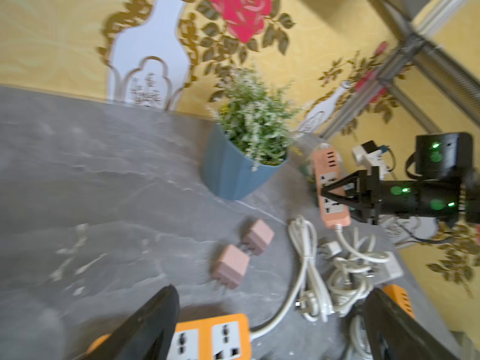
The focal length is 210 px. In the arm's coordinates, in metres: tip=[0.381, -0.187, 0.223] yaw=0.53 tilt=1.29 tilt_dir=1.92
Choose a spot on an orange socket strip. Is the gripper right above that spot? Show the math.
Orange socket strip: at (327, 171)
Spot straight below the gripper: (164, 355)
Gap right in the image ≈ 0.189 m
Gap up in the image ≈ 0.259 m
Image right, in the arm's axes = (cos(yaw), sin(yaw)) = (cos(0.53), sin(0.53)) = (0.863, 0.506)
Image up, in the arm's axes = (-sin(yaw), cos(yaw)) = (-0.506, 0.863)
Move = gap right × image right + gap up × image up = 0.189 × (0.863, 0.506) + 0.259 × (-0.506, 0.863) = (0.032, 0.319) m
New position = tip + move = (0.381, -0.187) + (0.032, 0.319) = (0.413, 0.132) m
Length of the move = √(0.032² + 0.319²) = 0.321 m
Lined up (within 0.02 m)? 0.321 ≥ 0.02, so no
